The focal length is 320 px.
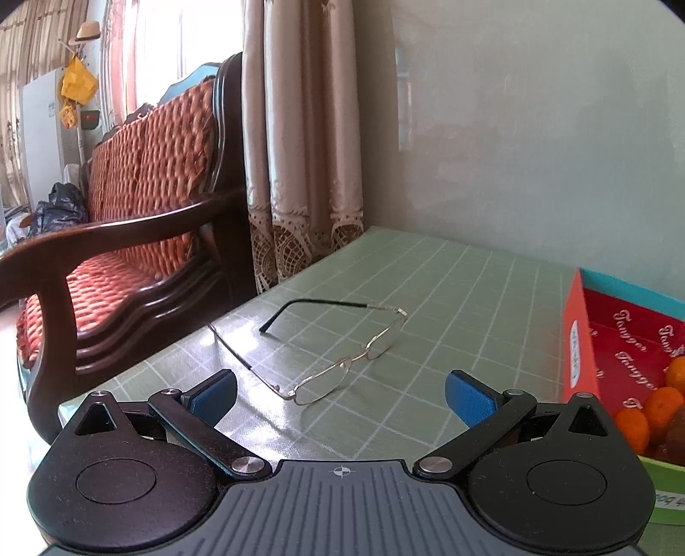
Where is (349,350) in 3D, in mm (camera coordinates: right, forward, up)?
(6, 259, -46)

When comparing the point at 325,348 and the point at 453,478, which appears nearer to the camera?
the point at 453,478

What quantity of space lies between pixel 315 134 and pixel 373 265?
0.906ft

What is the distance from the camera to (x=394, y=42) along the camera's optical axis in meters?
0.429

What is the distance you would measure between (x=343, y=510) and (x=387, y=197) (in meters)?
0.577

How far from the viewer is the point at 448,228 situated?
1.731ft

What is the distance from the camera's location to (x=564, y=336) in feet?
0.833

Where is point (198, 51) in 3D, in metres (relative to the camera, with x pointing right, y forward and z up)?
(-0.526, 0.828, 0.893)

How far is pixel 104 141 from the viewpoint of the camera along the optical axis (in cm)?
117.6

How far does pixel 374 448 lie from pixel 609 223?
470 mm

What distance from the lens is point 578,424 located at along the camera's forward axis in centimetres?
7.3

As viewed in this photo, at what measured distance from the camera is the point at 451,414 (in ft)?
0.641

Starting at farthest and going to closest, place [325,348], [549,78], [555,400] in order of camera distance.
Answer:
[549,78]
[325,348]
[555,400]

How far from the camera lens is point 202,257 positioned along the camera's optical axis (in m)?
0.639

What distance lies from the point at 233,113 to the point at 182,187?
8.18 inches

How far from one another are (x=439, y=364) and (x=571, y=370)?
0.107 m

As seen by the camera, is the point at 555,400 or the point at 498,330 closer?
the point at 555,400

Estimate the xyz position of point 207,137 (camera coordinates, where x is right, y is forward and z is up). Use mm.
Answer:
(-286, 579, 334)

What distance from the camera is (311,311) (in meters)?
0.312

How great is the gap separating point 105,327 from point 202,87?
55.8 centimetres

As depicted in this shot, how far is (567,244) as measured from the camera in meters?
0.408

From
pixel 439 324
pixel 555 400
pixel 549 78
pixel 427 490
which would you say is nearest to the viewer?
pixel 427 490

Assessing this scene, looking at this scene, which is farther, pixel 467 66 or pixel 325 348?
pixel 467 66
